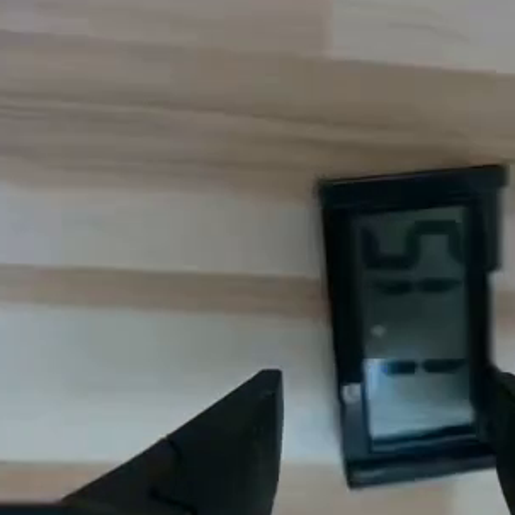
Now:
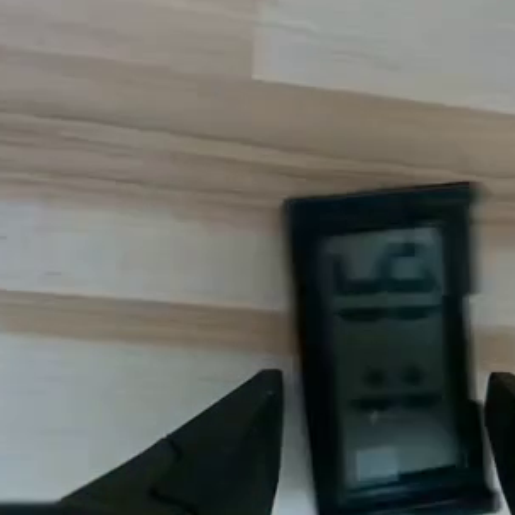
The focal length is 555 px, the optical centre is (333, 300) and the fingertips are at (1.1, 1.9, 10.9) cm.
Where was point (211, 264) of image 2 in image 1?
[248, 236]
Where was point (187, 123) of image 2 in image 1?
[244, 102]
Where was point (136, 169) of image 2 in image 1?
[181, 149]
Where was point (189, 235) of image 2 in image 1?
[228, 209]
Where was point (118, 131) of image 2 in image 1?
[174, 114]
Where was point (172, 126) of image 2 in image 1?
[229, 106]
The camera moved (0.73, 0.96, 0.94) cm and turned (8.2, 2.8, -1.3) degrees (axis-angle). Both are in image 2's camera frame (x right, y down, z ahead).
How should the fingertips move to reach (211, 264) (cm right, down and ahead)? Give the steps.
Match in image 1: (248, 236)
Lens distortion: small
With the camera's turn undone = (248, 236) rotated by (-8.2, -2.8, 1.3) degrees = (221, 313)
Shift in y = 313 - 264 = 49 px
Pixels from centre = 313 - 300 = 13 px
Depth = (focal length × move down - pixels from centre × move ahead) / shift = (555 × 0.96 - 13 × 0.94) / 49 = (532.8 - 12.22) / 49 = 520.58 / 49 = 10.6 cm
Right of the camera = (x - centre x) × depth / focal length = (211 - 333) × 10.6 / 555 = -2.3 cm
Down from the camera = (y - centre y) × depth / focal length = (264 - 300) × 10.6 / 555 = -0.7 cm
Offset = (right, down, depth) - fingertips = (-2.3, -0.7, 10.6) - (1.1, 1.9, 10.9) = (-3.4, -2.6, -0.3) cm
Between the fingers? no
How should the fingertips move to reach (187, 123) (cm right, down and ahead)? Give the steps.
Match in image 1: (244, 102)
Lens distortion: small
With the camera's turn undone = (244, 102) rotated by (-8.2, -2.8, 1.3) degrees = (224, 184)
Shift in y = 184 - 123 = 61 px
Pixels from centre = 184 - 300 = -116 px
Depth = (focal length × move down - pixels from centre × move ahead) / shift = (555 × 0.96 - (-116) × 0.94) / 61 = (532.8 - (-109.04)) / 61 = 641.84 / 61 = 10.5 cm
Right of the camera = (x - centre x) × depth / focal length = (187 - 333) × 10.5 / 555 = -2.8 cm
Down from the camera = (y - centre y) × depth / focal length = (123 - 300) × 10.5 / 555 = -3.3 cm
Offset = (right, down, depth) - fingertips = (-2.8, -3.3, 10.5) - (1.1, 1.9, 10.9) = (-3.9, -5.2, -0.4) cm
Between the fingers? no
